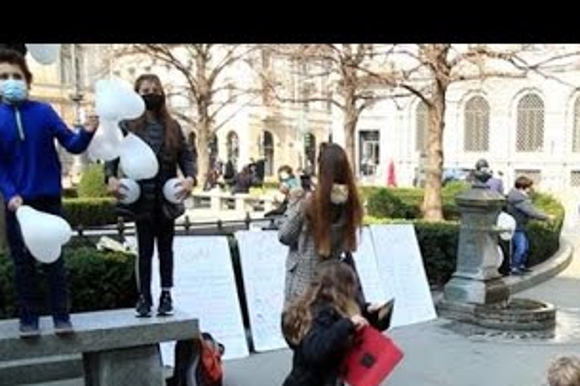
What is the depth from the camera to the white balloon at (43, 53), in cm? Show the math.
Opposite edges: (27, 53), (61, 53)
True span across the view ~ 20.9 cm
Apparent span = 61 - 27 = 34 px
Focal length ~ 770 px
Distance from the camera = focal length * true span / apparent span = 770 * 20.9 / 34 = 473.3 cm
